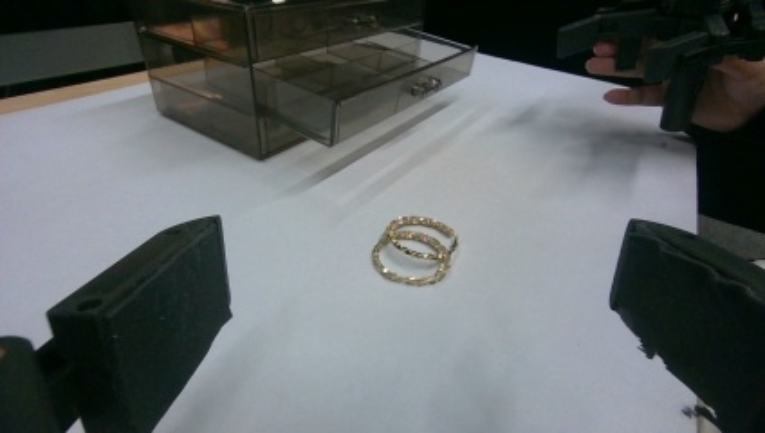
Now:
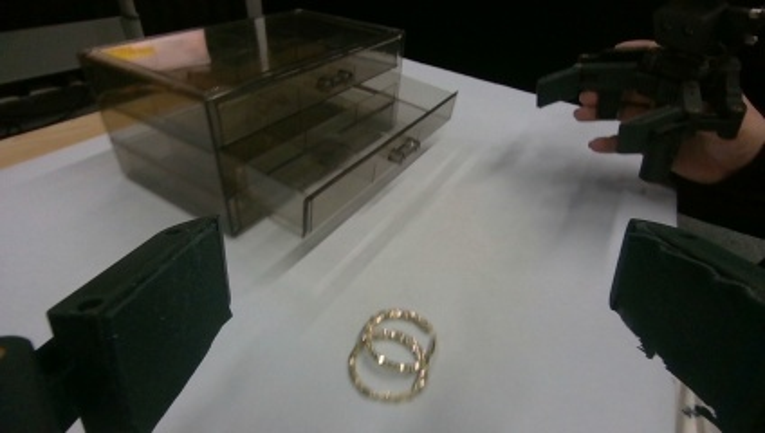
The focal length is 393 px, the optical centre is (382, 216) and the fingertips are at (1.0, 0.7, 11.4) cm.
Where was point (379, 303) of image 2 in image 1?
[401, 211]
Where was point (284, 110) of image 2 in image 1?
[316, 39]
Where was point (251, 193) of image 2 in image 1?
[281, 114]
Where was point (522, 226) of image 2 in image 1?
[542, 166]
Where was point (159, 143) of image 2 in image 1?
[195, 70]
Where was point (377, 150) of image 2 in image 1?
[402, 77]
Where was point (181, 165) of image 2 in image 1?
[214, 90]
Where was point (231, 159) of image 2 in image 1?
[264, 75]
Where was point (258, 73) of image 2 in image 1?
out of view
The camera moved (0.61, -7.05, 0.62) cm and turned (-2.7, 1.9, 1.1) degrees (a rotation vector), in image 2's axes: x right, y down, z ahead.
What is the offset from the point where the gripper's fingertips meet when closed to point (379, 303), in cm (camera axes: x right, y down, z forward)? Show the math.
In image 1: (401, 211)
Lens distortion: small
Without the rotation = (401, 211) rotated by (2.7, -1.9, -1.1) degrees = (388, 192)
Shift in y = 192 - 303 = -111 px
Pixels from centre = 192 - 216 = -24 px
Depth = (focal length × move down - pixels from centre × move ahead) / shift = (393 × (-7.05) - (-24) × 0.62) / (-111) = (-2770.65 - (-14.88)) / (-111) = -2755.77 / (-111) = 24.8 cm
Right of the camera = (x - centre x) × depth / focal length = (379 - 382) × 24.8 / 393 = -0.2 cm
Down from the camera = (y - centre y) × depth / focal length = (303 - 216) × 24.8 / 393 = 5.5 cm
From the fingertips = (right, down, depth) - fingertips = (-0.2, 5.5, 24.8) - (1.0, 0.7, 11.4) = (-1.2, 4.8, 13.4) cm
Between the fingers? no
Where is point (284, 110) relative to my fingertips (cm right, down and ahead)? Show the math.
In image 1: (316, 39)
Lens distortion: small
Without the rotation = (316, 39) rotated by (2.7, -1.9, -1.1) degrees = (297, 16)
Shift in y = 16 - 110 = -94 px
Pixels from centre = 16 - 216 = -200 px
Depth = (focal length × move down - pixels from centre × move ahead) / shift = (393 × (-7.05) - (-200) × 0.62) / (-94) = (-2770.65 - (-124)) / (-94) = -2646.65 / (-94) = 28.2 cm
Right of the camera = (x - centre x) × depth / focal length = (284 - 382) × 28.2 / 393 = -7.0 cm
Down from the camera = (y - centre y) × depth / focal length = (110 - 216) × 28.2 / 393 = -7.6 cm
From the fingertips = (right, down, depth) - fingertips = (-7.0, -7.6, 28.2) - (1.0, 0.7, 11.4) = (-8.0, -8.3, 16.8) cm
Between the fingers? no
